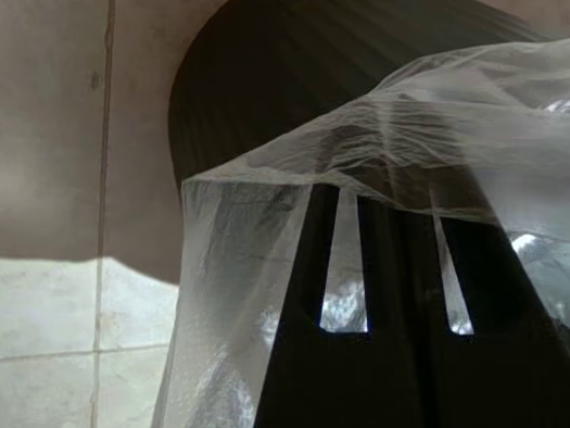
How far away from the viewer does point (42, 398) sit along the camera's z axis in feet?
1.645

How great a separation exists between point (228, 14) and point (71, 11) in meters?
0.084

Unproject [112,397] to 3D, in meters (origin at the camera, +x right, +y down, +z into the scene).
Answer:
(-0.121, 0.129, 0.520)

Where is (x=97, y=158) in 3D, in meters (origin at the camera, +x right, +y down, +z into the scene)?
(-0.111, -0.033, 0.424)

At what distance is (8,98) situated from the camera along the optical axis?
1.282 feet

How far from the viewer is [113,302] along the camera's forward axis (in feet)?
1.569

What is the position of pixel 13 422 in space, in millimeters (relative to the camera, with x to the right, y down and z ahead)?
(-184, 141, 504)

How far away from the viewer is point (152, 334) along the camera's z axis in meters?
0.502

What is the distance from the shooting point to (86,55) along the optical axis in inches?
15.37

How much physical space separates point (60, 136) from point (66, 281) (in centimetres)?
10.1

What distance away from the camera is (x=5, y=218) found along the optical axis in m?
0.426

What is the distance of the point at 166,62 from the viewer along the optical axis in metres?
0.405

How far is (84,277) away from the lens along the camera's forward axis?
0.462 m

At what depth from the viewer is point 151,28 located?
1.287ft

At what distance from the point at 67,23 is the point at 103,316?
19.9cm
